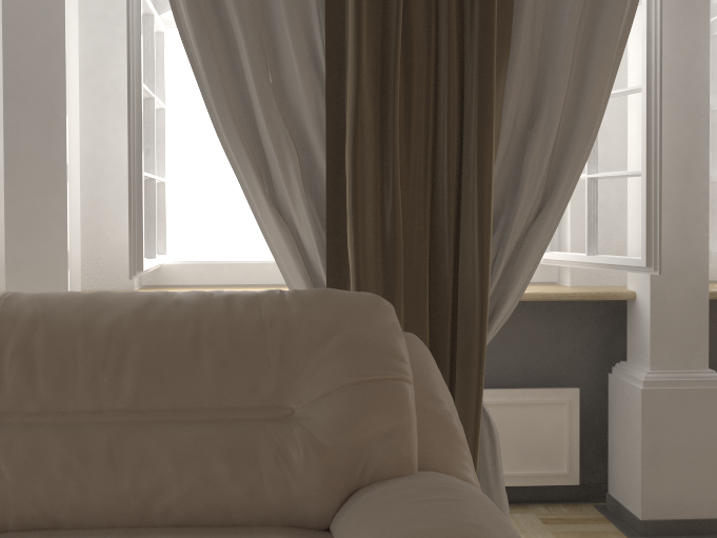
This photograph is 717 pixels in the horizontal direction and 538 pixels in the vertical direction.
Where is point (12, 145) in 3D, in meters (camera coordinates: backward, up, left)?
(-2.94, 0.39, 1.11)

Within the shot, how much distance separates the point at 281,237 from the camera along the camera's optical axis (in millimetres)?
2673

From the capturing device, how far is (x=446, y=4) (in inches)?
103

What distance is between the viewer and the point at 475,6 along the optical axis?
2.62 metres

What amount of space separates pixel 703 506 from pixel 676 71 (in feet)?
4.74

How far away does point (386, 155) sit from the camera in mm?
2602

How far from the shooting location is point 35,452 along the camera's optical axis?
5.96 feet

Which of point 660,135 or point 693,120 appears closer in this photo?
point 660,135

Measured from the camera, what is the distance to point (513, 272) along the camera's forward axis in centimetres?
275

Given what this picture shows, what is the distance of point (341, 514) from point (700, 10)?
220 centimetres

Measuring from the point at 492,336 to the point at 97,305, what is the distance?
49.0 inches

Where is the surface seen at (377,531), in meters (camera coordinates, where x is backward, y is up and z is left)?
(-1.58, -0.44, -0.03)

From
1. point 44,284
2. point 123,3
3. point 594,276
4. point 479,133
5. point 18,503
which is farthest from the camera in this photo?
point 594,276

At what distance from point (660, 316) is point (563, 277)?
485 millimetres

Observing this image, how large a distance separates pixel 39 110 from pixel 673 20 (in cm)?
210

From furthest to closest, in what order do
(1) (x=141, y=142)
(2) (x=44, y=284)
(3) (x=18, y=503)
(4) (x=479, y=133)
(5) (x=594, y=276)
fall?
(5) (x=594, y=276) > (2) (x=44, y=284) > (1) (x=141, y=142) > (4) (x=479, y=133) > (3) (x=18, y=503)

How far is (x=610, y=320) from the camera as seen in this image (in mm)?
3531

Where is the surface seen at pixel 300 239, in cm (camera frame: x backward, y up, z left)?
(-271, 9, 17)

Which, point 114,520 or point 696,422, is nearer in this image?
point 114,520

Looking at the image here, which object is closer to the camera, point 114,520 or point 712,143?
point 114,520

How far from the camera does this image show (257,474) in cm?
183

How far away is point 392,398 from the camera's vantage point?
1923 mm

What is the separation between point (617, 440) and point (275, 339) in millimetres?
1804
